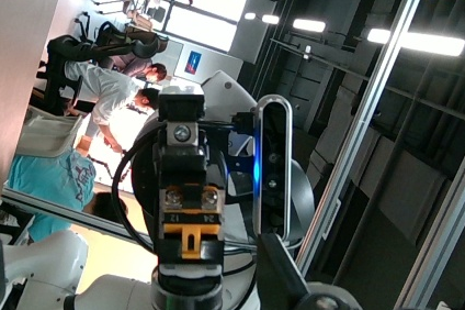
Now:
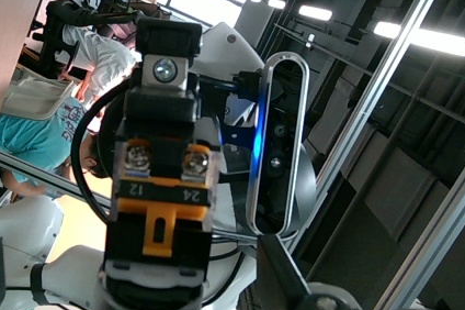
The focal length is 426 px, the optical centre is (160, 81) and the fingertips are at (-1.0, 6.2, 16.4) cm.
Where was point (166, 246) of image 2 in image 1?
[196, 252]
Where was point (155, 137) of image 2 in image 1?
[182, 184]
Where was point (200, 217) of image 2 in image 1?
[215, 231]
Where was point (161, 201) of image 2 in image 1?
[191, 224]
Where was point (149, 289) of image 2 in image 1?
[188, 279]
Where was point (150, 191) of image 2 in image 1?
[183, 218]
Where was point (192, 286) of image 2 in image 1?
[215, 275]
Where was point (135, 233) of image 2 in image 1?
[176, 245]
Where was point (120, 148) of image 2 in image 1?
[161, 193]
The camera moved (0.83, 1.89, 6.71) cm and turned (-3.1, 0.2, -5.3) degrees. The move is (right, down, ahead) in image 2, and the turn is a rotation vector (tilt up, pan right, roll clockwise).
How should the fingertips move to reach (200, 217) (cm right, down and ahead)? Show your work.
In image 1: (215, 231)
Lens distortion: small
Without the rotation = (215, 231) rotated by (3.1, -0.2, 5.3) degrees = (200, 210)
Shift in y = 210 - 217 = -7 px, too small to triangulate
Estimated depth ≈ 16.5 cm
Right of the camera = (x - centre x) * depth / focal length = (200 - 160) * 16.5 / 426 = 1.5 cm
Down from the camera = (y - centre y) * depth / focal length = (217 - 81) * 16.5 / 426 = 5.3 cm
Offset = (right, down, depth) - fingertips = (1.5, 5.3, 16.5) - (-1.0, 6.2, 16.4) = (2.5, -0.9, 0.1) cm
If I closed now, would that point be between the fingertips? maybe
